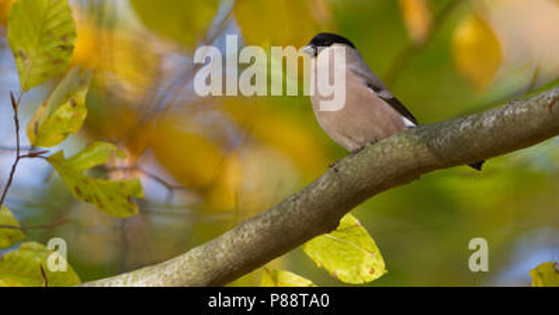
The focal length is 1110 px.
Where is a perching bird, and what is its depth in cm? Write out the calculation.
Position in the image: (358, 100)
Endpoints: (311, 41), (476, 169)
Size in the image = sqrt((476 - 311)^2 + (169 - 41)^2) = 209 px
Actual size: about 14.0 cm
Depth = focal length * actual size / size in the image = 1110 * 14.0 / 209 = 74.4 cm
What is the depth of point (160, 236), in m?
0.79
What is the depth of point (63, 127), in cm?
52.9
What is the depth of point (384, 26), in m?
0.83
